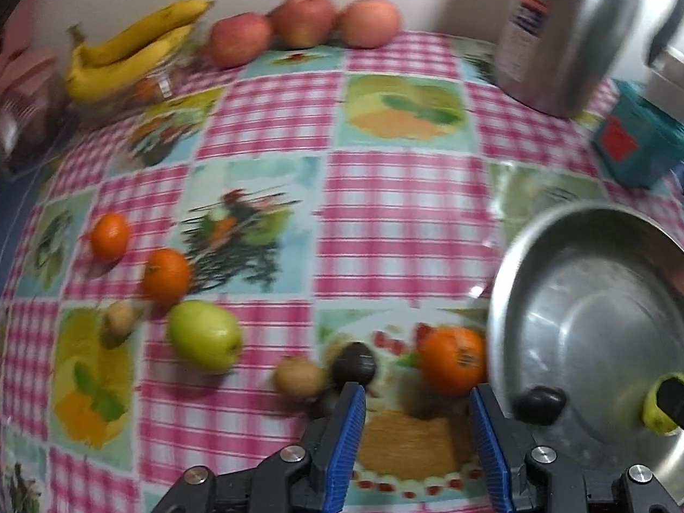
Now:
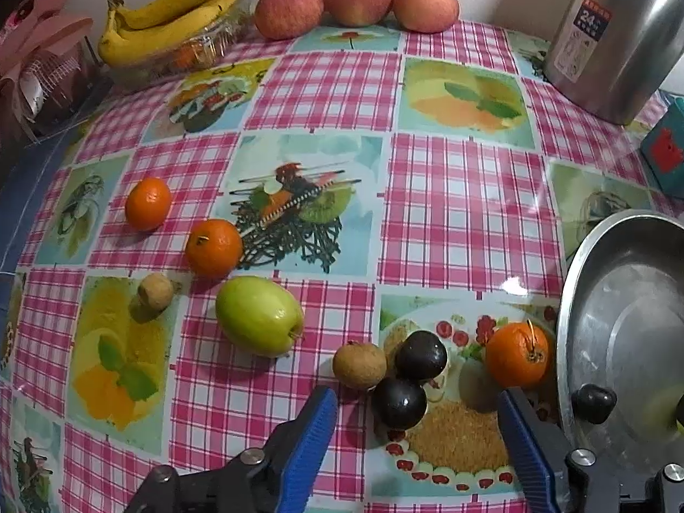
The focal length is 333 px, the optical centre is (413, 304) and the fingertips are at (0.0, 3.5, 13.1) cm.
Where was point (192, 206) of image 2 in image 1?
[150, 237]
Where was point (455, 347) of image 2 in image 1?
[392, 356]
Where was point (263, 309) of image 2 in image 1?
[203, 330]
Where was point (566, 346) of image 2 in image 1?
[504, 348]
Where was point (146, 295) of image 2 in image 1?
[111, 323]
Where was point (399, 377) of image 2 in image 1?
[336, 388]
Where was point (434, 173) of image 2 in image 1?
[372, 187]
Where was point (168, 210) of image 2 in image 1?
[128, 243]
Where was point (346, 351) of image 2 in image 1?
[281, 365]
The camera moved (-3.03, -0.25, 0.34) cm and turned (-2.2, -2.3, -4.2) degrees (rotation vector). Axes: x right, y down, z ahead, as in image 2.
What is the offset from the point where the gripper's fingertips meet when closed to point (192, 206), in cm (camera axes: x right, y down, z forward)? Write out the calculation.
Same point in image 1: (150, 237)
Lens distortion: too large to triangulate
Depth by eye ≈ 19.7 cm
Right of the camera ≈ -16.2 cm
Down from the camera ≈ -7.1 cm
From the fingertips = (right, down, depth) - fingertips = (-16.2, -7.1, 19.7) - (0.0, 3.5, 13.1) = (-16.2, -10.6, 6.6) cm
Would the fingertips close on that exact spot? no
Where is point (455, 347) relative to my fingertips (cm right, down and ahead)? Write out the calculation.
Same point in image 1: (392, 356)
Lens distortion: small
Without the rotation = (392, 356) rotated by (2.2, 2.3, 4.2) degrees = (402, 342)
Parallax in x = 402 - 455 = -53 px
Pixels from centre = 402 - 413 = -11 px
Depth = (focal length * move right - pixels from centre * move ahead) / parallax = (333 * (-3.03) - (-11) * 0.34) / (-53) = (-1008.99 - (-3.74)) / (-53) = -1005.25 / (-53) = 19.0 cm
Right of the camera = (x - centre x) * depth / focal length = (455 - 413) * 19.0 / 333 = 2.4 cm
Down from the camera = (y - centre y) * depth / focal length = (347 - 304) * 19.0 / 333 = 2.5 cm
From the fingertips = (right, down, depth) - fingertips = (2.4, 2.5, 19.0) - (0.0, 3.5, 13.1) = (2.4, -1.0, 5.9) cm
Would the fingertips close on that exact spot? no
